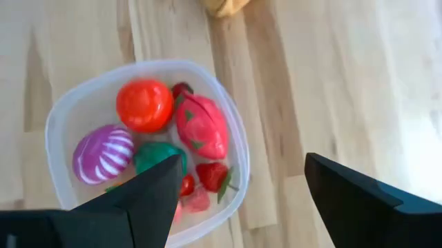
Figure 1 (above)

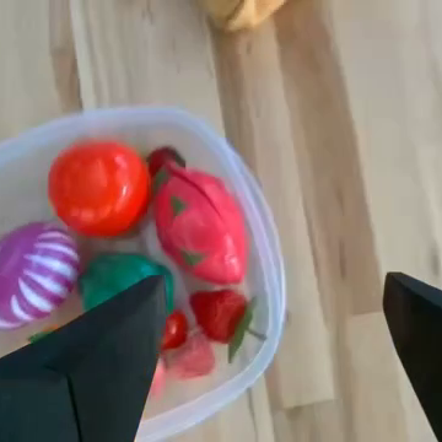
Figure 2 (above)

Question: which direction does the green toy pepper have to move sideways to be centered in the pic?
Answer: right

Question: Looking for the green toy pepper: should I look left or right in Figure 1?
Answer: left

